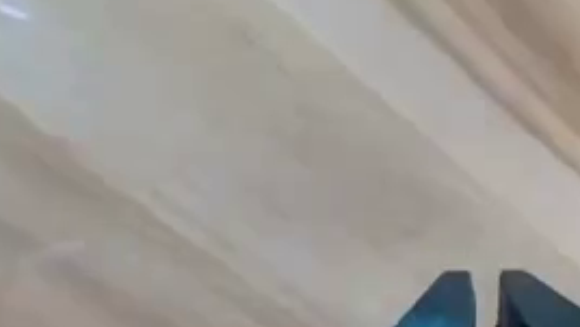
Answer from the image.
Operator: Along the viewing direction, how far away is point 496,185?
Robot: 12.0 centimeters.
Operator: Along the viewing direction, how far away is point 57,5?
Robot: 10.9 centimeters.
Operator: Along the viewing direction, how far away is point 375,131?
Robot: 11.6 centimeters.
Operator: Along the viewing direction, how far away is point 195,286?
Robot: 12.4 centimeters.
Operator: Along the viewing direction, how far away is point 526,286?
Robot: 9.3 centimeters.
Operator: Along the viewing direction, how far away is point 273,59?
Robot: 11.2 centimeters.
